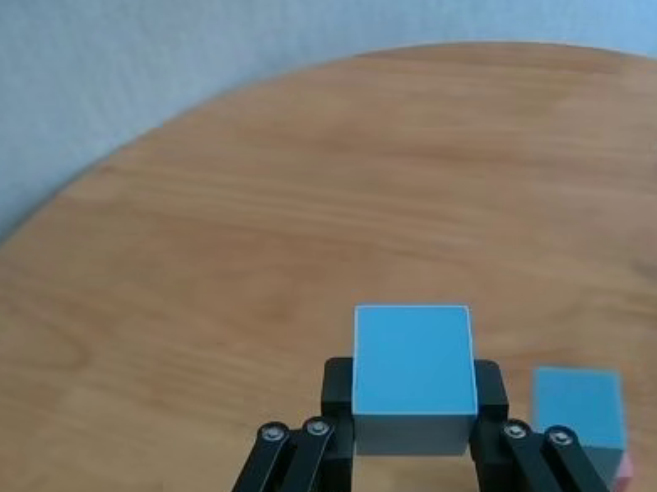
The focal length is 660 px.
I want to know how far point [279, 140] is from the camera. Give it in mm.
459mm
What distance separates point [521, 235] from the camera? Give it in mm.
363mm
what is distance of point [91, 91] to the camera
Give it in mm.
447mm
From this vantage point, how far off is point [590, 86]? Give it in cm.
44.4cm
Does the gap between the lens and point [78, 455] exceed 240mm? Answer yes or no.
Yes
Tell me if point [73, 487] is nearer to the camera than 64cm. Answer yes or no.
Yes
